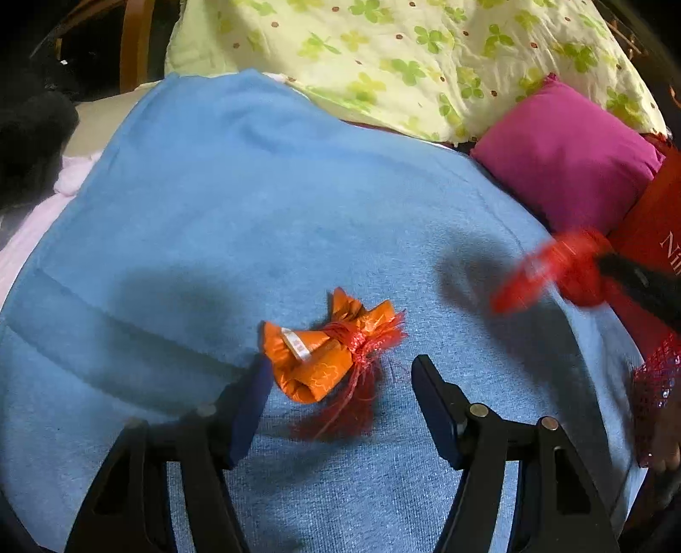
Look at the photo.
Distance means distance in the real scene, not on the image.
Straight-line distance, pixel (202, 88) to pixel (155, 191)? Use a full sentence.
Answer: Pixel (202, 88) and pixel (155, 191) sit about 8.8 inches from each other.
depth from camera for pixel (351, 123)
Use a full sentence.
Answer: The depth of pixel (351, 123) is 18.8 inches.
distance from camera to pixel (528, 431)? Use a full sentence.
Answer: From where the picture was taken, pixel (528, 431) is about 2.5 inches away.
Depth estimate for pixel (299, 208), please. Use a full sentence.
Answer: The range from the camera to pixel (299, 208) is 8.3 inches.
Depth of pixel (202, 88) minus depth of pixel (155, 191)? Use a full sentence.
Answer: The additional distance from the camera to pixel (202, 88), beyond pixel (155, 191), is 2.8 inches.
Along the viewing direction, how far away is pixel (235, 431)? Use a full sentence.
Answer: The distance from the camera to pixel (235, 431) comes out to 2.6 inches.
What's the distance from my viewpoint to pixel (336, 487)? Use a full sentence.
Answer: Along the camera's viewing axis, pixel (336, 487) is 3.7 inches out.
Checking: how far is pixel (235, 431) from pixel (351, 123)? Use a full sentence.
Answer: distance from pixel (235, 431) to pixel (351, 123) is roughly 22.7 inches
